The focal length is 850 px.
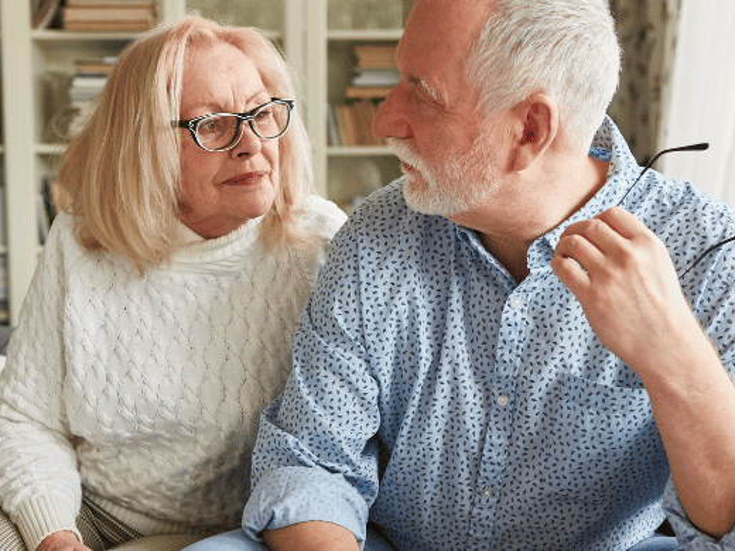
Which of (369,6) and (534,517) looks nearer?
(534,517)

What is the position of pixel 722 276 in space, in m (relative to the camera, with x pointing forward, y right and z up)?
(0.95, 0.38, 0.00)

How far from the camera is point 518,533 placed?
1.06 metres

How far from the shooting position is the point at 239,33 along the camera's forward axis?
1240 mm

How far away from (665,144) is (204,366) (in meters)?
1.41

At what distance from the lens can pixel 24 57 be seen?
3025mm

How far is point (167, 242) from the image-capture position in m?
1.20

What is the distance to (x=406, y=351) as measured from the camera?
1077 millimetres

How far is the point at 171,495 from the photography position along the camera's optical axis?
1.21 m

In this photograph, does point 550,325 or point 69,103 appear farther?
point 69,103

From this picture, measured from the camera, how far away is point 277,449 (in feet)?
3.38

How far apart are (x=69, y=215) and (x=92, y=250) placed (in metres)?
0.08

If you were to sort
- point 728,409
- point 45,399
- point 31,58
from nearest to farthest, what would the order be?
point 728,409, point 45,399, point 31,58

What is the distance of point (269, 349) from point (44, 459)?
0.35 meters

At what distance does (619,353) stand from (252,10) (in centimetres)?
262

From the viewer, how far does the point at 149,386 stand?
3.86 feet

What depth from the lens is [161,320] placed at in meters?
1.20

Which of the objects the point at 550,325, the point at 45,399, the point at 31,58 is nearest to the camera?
the point at 550,325

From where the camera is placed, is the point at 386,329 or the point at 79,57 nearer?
the point at 386,329

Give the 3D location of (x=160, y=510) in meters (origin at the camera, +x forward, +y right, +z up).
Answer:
(1.22, -0.30, -0.34)

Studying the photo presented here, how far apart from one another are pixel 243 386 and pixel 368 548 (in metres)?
0.28

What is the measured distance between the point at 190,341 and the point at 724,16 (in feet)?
4.81

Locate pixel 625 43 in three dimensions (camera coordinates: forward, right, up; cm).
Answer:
(249, 72, 66)
